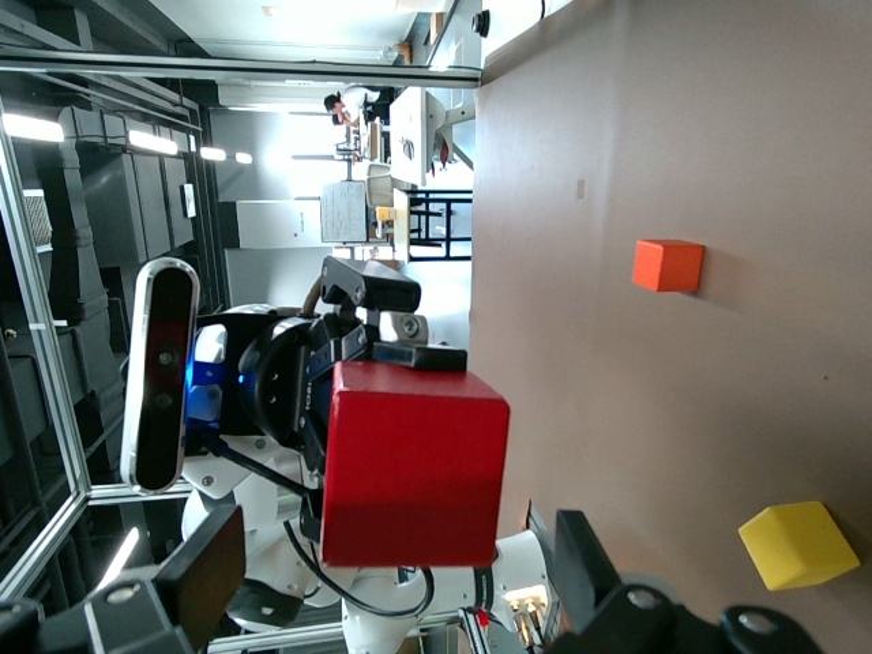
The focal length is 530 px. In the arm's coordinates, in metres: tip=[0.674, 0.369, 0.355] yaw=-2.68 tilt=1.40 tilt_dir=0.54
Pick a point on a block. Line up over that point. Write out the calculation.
Block: at (413, 463)
Going straight down, the gripper lands: right of the image
Gap right in the image ≈ 0.032 m, after correcting for the viewing angle (in raw pixels, the point is left of the landing spot)
Gap up in the image ≈ 0.035 m
Image right, in the arm's axes = (cos(yaw), sin(yaw)) = (cos(-2.68), sin(-2.68)) = (-0.895, -0.445)
Image up, in the arm's axes = (-sin(yaw), cos(yaw)) = (0.445, -0.895)
Move = gap right * image right + gap up * image up = 0.032 * (-0.895, -0.445) + 0.035 * (0.445, -0.895) = (-0.013, -0.046) m
Goal = tip + move = (0.674, 0.369) + (-0.013, -0.046) = (0.661, 0.323) m
Distance to move = sqrt((-0.013)^2 + (-0.046)^2) = 0.048 m
Already lined up (within 0.02 m)? 0.048 >= 0.02, so no
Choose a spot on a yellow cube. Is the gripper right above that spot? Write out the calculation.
Yellow cube: at (799, 544)
Going straight down, the gripper lands: right of the image
Gap right in the image ≈ -0.153 m
Gap up in the image ≈ -0.148 m
Image right, in the arm's axes = (cos(yaw), sin(yaw)) = (cos(-2.68), sin(-2.68)) = (-0.895, -0.445)
Image up, in the arm's axes = (-sin(yaw), cos(yaw)) = (0.445, -0.895)
Move = gap right * image right + gap up * image up = -0.153 * (-0.895, -0.445) + (-0.148) * (0.445, -0.895) = (0.071, 0.201) m
Goal = tip + move = (0.674, 0.369) + (0.071, 0.201) = (0.745, 0.570) m
Distance to move = sqrt(0.071^2 + 0.201^2) = 0.213 m
Lined up (within 0.02 m)? 0.213 >= 0.02, so no
